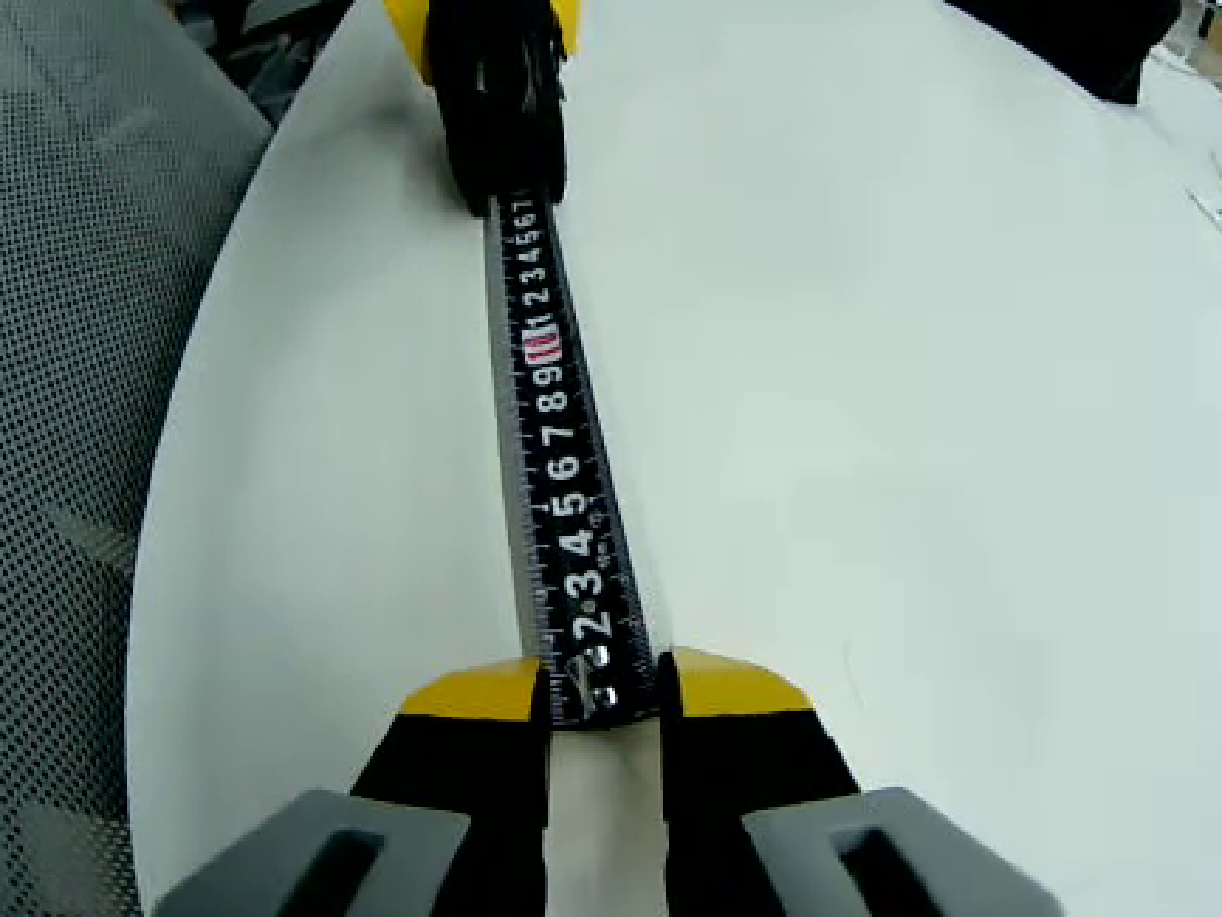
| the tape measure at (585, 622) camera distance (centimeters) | 12.5 |
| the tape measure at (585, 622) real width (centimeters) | 2.6 |
